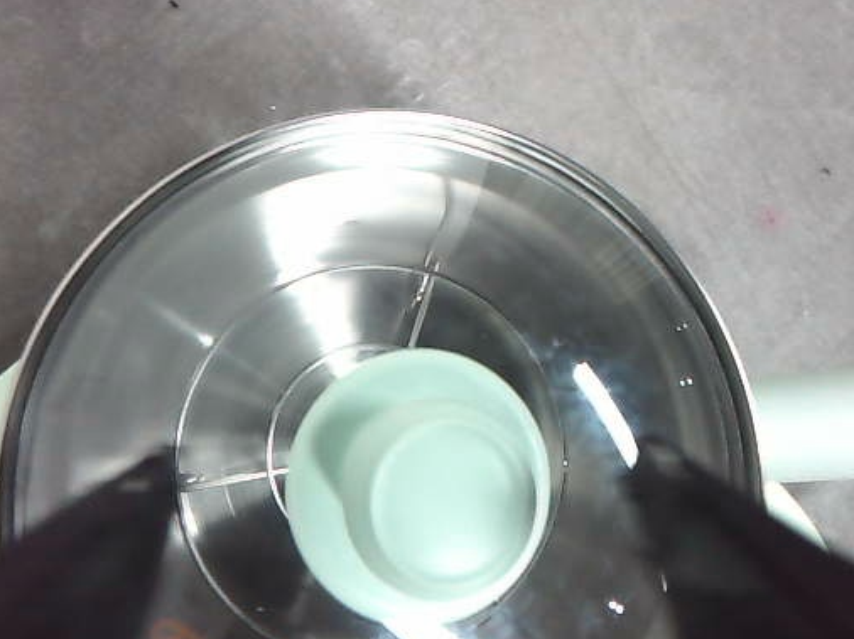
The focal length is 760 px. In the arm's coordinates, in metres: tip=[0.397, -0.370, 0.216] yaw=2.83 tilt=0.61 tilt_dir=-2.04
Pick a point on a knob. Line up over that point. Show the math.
Knob: pixel (417, 483)
Spot straight below the gripper: (415, 462)
Gap right in the picture ≈ 0.000 m
Gap up in the picture ≈ -0.003 m
Picture right, in the arm's axes = (cos(yaw), sin(yaw)) = (cos(2.83), sin(2.83)) = (-0.952, 0.307)
Picture up, in the arm's axes = (-sin(yaw), cos(yaw)) = (-0.307, -0.952)
Move = gap right × picture right + gap up × picture up = 0.000 × (-0.952, 0.307) + (-0.003) × (-0.307, -0.952) = (0.001, 0.003) m
New position = tip + move = (0.397, -0.370) + (0.001, 0.003) = (0.398, -0.367) m
Distance to move = √(0.001² + 0.003²) = 0.003 m
Lined up before the move (within 0.02 m)? 0.003 < 0.02, so yes
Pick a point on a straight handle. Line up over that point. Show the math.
Straight handle: pixel (853, 420)
Spot straight below the gripper: (415, 462)
Gap right in the picture ≈ 0.123 m
Gap up in the picture ≈ 0.011 m
Picture right, in the arm's axes = (cos(yaw), sin(yaw)) = (cos(2.83), sin(2.83)) = (-0.952, 0.307)
Picture up, in the arm's axes = (-sin(yaw), cos(yaw)) = (-0.307, -0.952)
Move = gap right × picture right + gap up × picture up = 0.123 × (-0.952, 0.307) + 0.011 × (-0.307, -0.952) = (-0.120, 0.027) m
New position = tip + move = (0.397, -0.370) + (-0.120, 0.027) = (0.277, -0.343) m
Distance to move = √((-0.120)² + 0.027²) = 0.123 m
Lined up before the move (within 0.02 m)? 0.123 ≥ 0.02, so no
